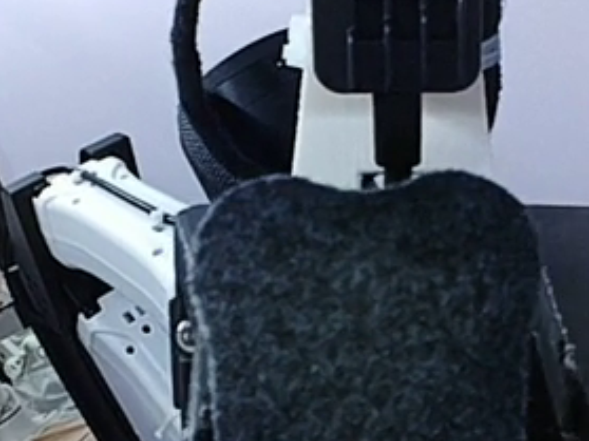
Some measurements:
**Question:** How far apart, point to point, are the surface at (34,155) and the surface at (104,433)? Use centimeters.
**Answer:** It comes to 28.8 centimeters.

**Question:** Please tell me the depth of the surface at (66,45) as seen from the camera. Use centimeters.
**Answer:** Approximately 62.4 centimeters.

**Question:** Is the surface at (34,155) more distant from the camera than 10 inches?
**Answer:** Yep

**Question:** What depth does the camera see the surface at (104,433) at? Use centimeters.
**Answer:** 70.9 centimeters.

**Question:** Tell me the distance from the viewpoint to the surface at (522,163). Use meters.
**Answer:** 0.567 meters.

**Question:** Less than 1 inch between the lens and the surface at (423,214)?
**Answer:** Nope

